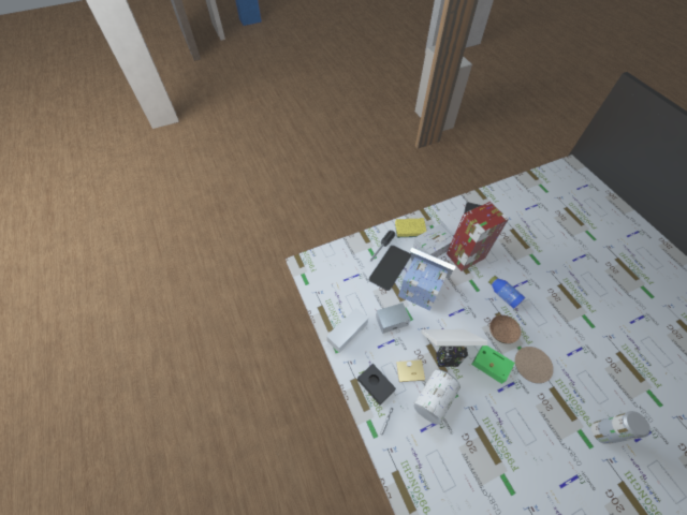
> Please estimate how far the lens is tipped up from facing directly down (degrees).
33 degrees
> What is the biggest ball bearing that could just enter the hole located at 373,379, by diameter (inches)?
1.1 inches
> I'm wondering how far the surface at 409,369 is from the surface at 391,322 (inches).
5.2 inches
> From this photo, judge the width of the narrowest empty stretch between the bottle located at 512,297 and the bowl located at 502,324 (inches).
1.5 inches
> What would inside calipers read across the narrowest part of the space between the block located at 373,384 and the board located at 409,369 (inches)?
0.9 inches
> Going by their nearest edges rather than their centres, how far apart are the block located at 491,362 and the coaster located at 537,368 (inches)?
0.5 inches
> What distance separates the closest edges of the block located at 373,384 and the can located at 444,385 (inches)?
2.2 inches
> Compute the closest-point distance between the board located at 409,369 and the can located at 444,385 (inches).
0.6 inches
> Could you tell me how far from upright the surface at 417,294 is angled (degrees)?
0 degrees
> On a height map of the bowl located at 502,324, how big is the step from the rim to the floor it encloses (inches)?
1.2 inches
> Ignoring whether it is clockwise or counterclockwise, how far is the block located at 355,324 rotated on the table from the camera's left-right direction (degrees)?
46 degrees
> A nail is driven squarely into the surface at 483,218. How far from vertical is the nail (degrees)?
0 degrees
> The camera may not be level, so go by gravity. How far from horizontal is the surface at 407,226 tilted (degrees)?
0 degrees
